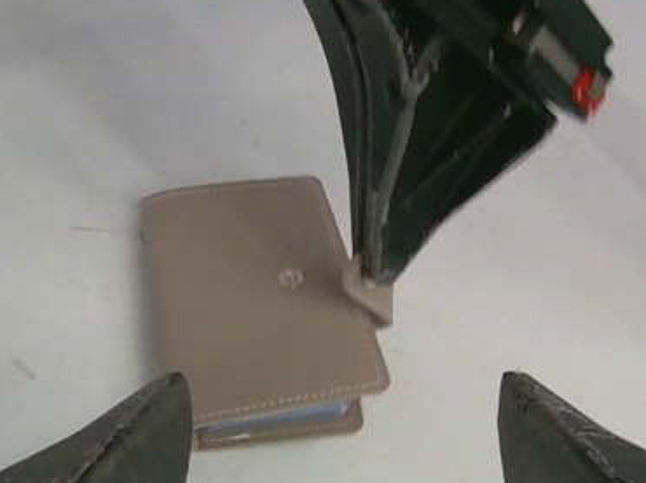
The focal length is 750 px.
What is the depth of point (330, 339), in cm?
27.2
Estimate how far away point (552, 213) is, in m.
0.42
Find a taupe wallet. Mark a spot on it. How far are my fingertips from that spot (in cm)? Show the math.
Where the fingertips would meet: pixel (343, 388), depth ≈ 14.9 cm
Taupe wallet: pixel (262, 332), depth ≈ 27.2 cm
Ahead = object depth - fingertip depth = 27.2 - 14.9 = 12.3 cm
Right of the fingertips ≈ -3.0 cm
Down from the fingertips ≈ -0.6 cm
Total distance = √(ahead² + right² + down²) = √(12.3² + (-3.0)² + (-0.6)²) = 12.7 cm
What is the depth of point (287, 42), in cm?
41.3
